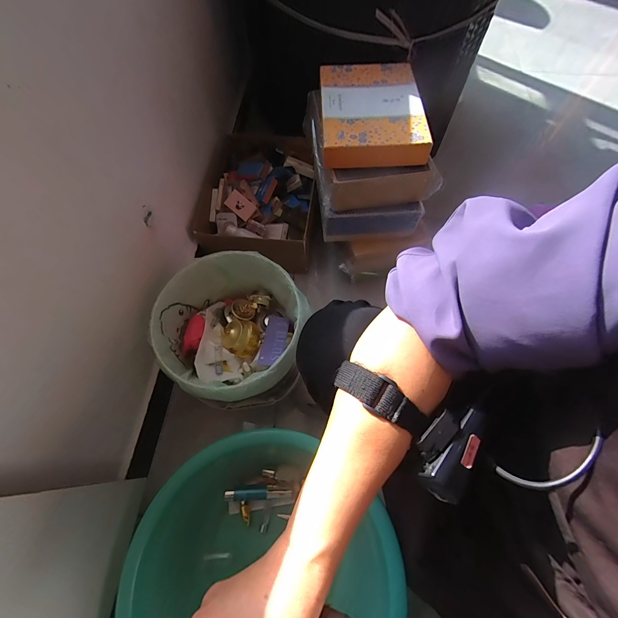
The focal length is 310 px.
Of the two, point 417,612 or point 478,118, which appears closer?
point 417,612

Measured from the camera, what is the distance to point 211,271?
57.1cm

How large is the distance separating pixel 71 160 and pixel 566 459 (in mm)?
831

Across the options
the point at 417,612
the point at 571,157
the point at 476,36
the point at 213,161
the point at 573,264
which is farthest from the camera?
the point at 571,157

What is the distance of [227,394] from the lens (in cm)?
45.6

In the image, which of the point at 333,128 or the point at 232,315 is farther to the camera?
the point at 232,315

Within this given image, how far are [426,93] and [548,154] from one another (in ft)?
1.50

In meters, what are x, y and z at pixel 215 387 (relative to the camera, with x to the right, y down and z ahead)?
(-0.137, 0.116, 0.453)

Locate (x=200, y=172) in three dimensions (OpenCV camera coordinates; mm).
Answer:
(-275, -348, 787)

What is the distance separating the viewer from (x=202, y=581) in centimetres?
51.6

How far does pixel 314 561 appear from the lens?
186mm

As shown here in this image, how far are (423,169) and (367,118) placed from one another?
13.3 cm

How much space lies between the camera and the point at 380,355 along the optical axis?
0.748 feet

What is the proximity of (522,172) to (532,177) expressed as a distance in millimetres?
31

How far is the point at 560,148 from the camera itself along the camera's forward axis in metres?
0.88

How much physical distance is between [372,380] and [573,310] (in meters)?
0.12

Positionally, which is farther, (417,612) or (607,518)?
(417,612)

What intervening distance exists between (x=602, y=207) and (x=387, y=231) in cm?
50.4

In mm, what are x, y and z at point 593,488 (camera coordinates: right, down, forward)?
(181, 114, 197)

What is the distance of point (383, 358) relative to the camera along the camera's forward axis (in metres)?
0.23

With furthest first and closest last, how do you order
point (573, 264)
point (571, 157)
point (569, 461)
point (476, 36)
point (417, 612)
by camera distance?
1. point (571, 157)
2. point (476, 36)
3. point (417, 612)
4. point (569, 461)
5. point (573, 264)

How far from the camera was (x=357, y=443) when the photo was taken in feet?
0.70

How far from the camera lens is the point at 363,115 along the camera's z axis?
21.90 inches
